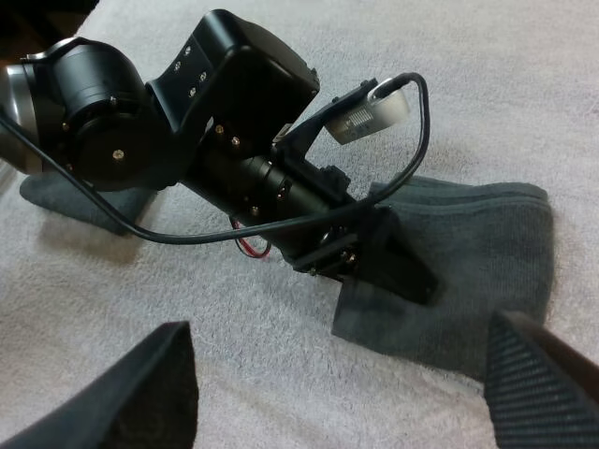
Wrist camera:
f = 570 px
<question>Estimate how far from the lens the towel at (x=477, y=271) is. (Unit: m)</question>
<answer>Roughly 0.428 m.</answer>
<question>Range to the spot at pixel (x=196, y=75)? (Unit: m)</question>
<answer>Roughly 0.281 m.</answer>
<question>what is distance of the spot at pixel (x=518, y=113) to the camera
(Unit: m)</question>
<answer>Roughly 0.480 m.</answer>
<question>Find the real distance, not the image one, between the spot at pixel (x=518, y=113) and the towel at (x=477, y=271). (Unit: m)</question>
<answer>Roughly 0.148 m.</answer>
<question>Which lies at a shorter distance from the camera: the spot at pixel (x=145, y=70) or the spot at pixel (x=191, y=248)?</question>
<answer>The spot at pixel (x=191, y=248).</answer>
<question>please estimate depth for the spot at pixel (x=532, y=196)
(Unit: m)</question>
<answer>Roughly 0.437 m.</answer>
